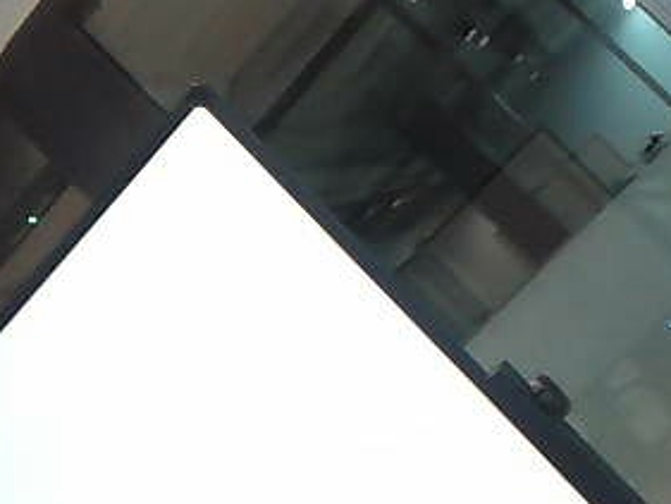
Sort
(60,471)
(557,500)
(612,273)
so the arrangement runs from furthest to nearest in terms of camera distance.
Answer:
(612,273), (60,471), (557,500)

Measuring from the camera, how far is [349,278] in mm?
1054

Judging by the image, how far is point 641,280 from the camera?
2842mm

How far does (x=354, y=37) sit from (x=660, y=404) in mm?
1323

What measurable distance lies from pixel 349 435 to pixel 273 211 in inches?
9.21

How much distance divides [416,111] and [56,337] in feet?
6.66

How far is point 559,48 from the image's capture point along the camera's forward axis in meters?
2.93

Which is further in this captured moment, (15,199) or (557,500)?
(15,199)

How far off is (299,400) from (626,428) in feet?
6.50

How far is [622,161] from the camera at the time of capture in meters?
2.88

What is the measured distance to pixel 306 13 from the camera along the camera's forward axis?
122.83 inches

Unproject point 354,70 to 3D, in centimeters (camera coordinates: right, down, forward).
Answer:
(5.5, -51.7, 311.9)

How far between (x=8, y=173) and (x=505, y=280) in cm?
145.1

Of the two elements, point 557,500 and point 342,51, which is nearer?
point 557,500

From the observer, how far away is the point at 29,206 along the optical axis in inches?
124.18

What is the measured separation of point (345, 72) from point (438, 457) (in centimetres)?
221.9

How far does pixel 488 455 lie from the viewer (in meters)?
1.01

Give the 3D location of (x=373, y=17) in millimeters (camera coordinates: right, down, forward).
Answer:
(109, -659, 3092)

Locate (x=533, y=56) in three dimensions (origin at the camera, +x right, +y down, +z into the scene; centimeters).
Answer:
(53.9, -53.1, 295.8)

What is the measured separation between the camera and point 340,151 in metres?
3.14

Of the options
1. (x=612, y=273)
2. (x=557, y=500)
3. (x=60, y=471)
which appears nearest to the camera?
(x=557, y=500)

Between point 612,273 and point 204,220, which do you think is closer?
point 204,220

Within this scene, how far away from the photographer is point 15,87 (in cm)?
314.6
